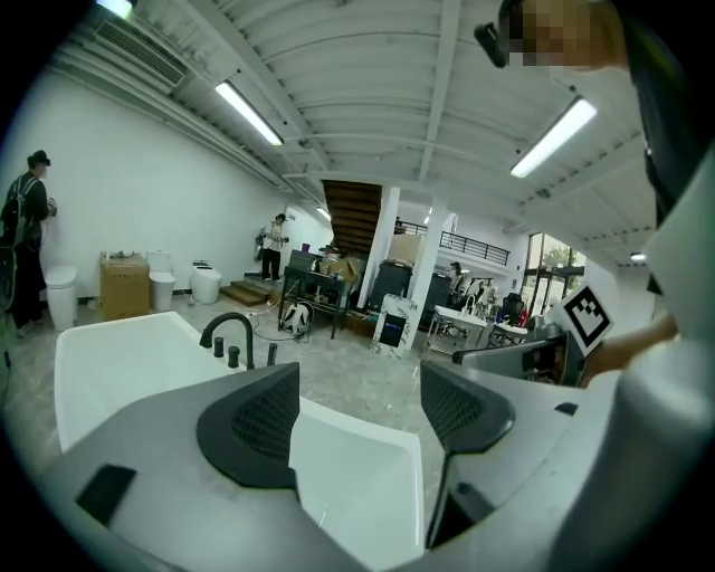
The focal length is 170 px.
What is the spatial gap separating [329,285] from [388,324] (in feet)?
3.228

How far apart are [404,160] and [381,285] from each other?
2106 millimetres

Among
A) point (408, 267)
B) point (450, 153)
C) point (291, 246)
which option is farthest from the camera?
point (291, 246)

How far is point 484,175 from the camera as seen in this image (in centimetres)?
192.4

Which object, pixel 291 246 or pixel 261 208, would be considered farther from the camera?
pixel 291 246

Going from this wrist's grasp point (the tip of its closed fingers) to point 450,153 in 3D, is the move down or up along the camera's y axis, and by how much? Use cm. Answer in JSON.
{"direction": "up", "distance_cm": 181.4}

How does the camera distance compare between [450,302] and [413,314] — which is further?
[450,302]

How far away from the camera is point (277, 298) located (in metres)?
2.999

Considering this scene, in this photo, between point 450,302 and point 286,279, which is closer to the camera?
point 286,279

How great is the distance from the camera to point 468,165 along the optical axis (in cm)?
186.7

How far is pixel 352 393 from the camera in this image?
1357 millimetres

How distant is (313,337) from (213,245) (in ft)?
8.332

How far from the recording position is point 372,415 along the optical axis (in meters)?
1.154

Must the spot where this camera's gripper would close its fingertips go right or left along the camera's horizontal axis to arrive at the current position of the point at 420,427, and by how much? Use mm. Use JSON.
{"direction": "right", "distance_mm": 461}

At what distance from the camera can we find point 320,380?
143.3 cm

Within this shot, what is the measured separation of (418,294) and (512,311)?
266.1cm

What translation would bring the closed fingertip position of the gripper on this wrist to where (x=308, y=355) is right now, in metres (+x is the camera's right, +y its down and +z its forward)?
(-0.615, 0.760, 1.677)

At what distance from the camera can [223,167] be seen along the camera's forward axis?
2112 millimetres

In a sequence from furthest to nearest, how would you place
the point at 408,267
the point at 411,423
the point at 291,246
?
1. the point at 291,246
2. the point at 408,267
3. the point at 411,423

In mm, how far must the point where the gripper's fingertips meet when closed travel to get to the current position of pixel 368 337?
2741

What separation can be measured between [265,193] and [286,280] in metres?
2.431

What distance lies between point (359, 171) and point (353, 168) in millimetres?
121

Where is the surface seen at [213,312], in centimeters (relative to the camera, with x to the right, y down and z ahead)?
(-214.9, 40.3, 196.5)

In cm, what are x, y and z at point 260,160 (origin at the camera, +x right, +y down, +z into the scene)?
(-206.8, -254.0, 267.0)

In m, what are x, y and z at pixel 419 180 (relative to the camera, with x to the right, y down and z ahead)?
(0.914, -1.669, 2.373)

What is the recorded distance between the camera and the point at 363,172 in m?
2.792

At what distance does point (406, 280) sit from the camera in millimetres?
2884
